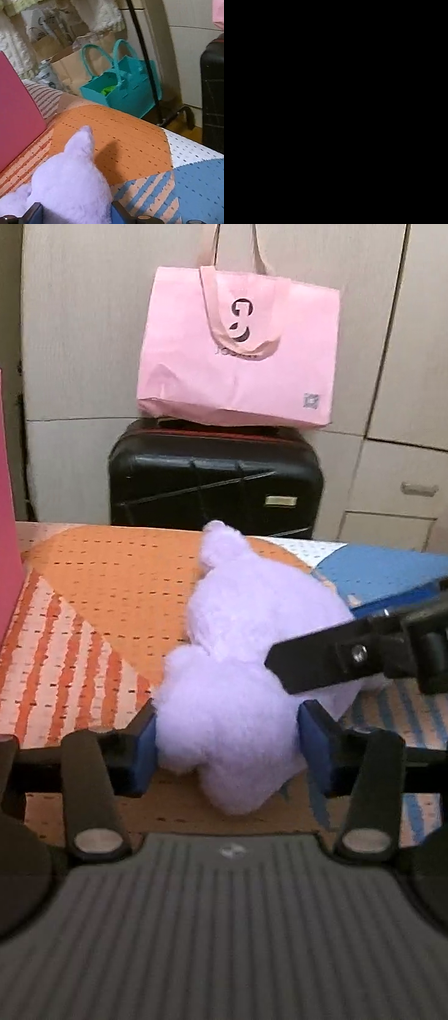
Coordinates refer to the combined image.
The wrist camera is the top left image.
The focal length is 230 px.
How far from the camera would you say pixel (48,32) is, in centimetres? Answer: 136.9cm.
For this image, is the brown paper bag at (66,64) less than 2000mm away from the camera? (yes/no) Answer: Yes.
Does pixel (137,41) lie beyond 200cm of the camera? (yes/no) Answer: No.
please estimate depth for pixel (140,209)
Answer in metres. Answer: 0.162m.
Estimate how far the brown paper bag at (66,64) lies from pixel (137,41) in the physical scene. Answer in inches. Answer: 15.2in.
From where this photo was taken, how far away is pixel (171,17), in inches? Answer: 31.5in.
